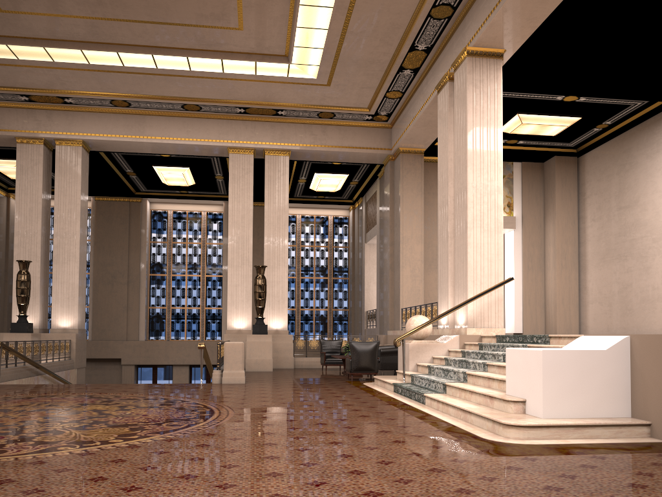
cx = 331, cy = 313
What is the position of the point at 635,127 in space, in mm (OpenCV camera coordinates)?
(7815, -4767, 14602)

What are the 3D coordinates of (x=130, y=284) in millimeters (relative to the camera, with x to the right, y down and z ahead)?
(-7898, -1165, 22484)

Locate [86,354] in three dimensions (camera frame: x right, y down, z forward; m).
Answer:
(-9.35, 1.55, 21.83)

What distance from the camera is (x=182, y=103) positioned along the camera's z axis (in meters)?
15.5

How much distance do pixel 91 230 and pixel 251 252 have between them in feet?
30.9

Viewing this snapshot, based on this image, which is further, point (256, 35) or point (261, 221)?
point (261, 221)

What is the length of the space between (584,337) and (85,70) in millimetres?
13025

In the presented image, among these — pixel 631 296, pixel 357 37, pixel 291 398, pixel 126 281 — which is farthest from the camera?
pixel 126 281

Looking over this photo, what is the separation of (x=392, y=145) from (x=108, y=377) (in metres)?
14.2

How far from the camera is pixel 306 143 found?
54.5 feet

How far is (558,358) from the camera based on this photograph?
5.55 metres

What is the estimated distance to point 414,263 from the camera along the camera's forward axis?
53.6 ft

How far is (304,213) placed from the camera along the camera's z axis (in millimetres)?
24091

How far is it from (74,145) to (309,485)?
15333 millimetres

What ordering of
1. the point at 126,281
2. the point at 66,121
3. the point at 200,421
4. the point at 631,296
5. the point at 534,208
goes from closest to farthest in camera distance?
the point at 200,421 → the point at 631,296 → the point at 66,121 → the point at 534,208 → the point at 126,281

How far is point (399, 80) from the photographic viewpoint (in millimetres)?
14041

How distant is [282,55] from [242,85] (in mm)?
1751

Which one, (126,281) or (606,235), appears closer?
(606,235)

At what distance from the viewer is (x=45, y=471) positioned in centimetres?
389

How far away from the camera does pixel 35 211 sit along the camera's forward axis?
1572cm

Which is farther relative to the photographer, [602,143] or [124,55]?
[602,143]

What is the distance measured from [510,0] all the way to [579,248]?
9.64 m

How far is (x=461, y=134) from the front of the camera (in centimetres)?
1091
